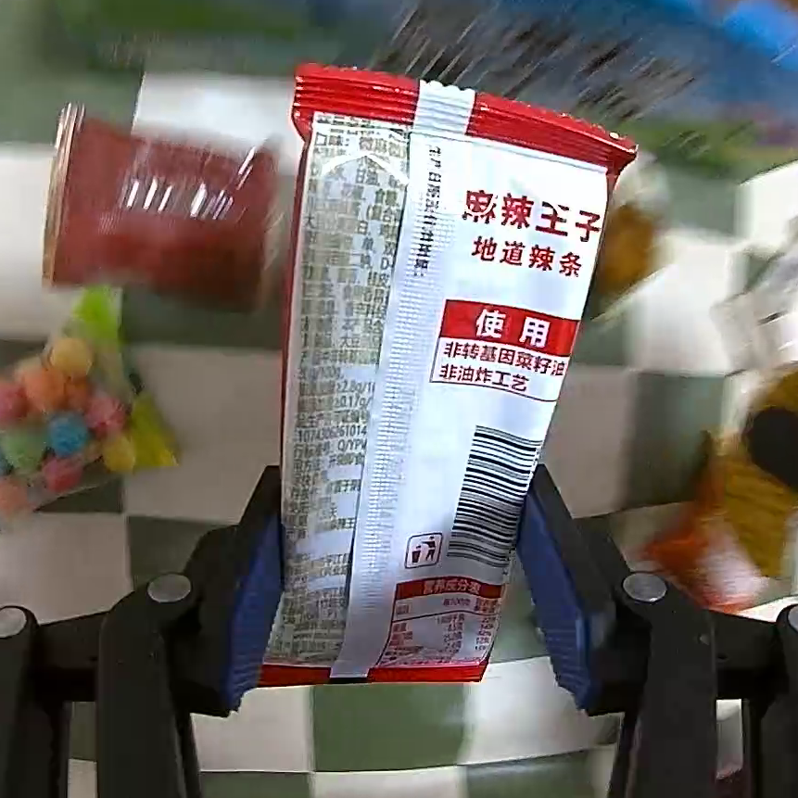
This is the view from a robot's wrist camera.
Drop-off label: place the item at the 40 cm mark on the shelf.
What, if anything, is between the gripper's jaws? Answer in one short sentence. A red and white snack packet with Chinese writing is between the jaws.
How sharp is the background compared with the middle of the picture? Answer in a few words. Background blurred, middle much sharper.
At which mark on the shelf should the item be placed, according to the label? The 40 cm mark
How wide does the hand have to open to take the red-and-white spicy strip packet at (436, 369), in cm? 5.0 centimeters
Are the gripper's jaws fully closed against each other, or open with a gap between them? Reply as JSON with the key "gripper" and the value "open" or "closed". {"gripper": "open"}
